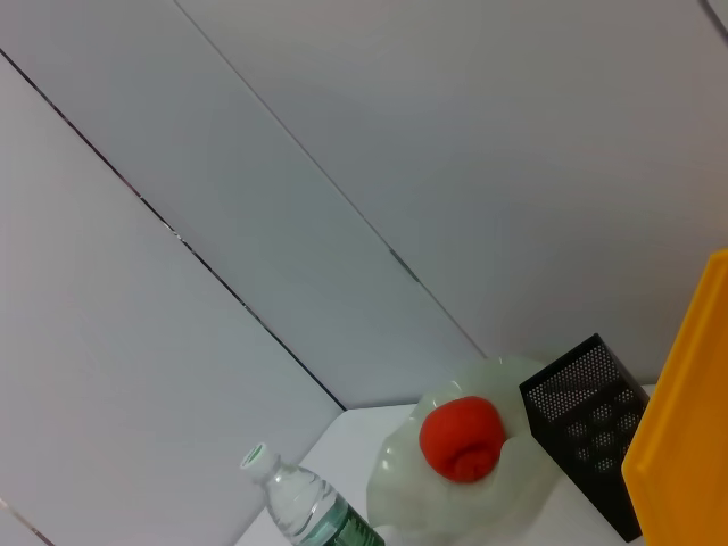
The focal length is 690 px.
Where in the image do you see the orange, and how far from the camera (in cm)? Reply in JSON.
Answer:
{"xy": [461, 435], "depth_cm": 66.6}

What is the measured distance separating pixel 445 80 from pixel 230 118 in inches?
11.86

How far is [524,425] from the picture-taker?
2.219 feet

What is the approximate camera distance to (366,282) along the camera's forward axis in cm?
80.4

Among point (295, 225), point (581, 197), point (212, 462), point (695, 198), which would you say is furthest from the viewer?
point (212, 462)

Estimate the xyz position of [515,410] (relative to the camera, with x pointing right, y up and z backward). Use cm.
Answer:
(14.6, -13.7, -69.9)

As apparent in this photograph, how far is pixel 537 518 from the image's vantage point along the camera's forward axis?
573 millimetres

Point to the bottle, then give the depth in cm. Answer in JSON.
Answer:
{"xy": [302, 505], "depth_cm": 61.6}

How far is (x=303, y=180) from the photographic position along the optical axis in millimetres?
735

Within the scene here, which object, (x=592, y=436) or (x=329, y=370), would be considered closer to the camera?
(x=592, y=436)

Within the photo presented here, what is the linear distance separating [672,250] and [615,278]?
6.1 cm

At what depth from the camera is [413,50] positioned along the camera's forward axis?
1.703 feet

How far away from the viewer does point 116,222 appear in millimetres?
995

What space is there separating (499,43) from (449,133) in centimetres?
10.0

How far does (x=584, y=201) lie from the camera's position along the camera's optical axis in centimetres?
51.8

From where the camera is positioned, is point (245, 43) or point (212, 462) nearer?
point (245, 43)

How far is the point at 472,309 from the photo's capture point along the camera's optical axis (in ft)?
2.330

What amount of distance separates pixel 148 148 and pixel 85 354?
29.2 centimetres

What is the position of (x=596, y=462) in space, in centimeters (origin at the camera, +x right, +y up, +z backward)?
(15.0, -12.5, -46.3)

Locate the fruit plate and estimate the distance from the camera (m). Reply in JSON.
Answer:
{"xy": [393, 495], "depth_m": 0.691}
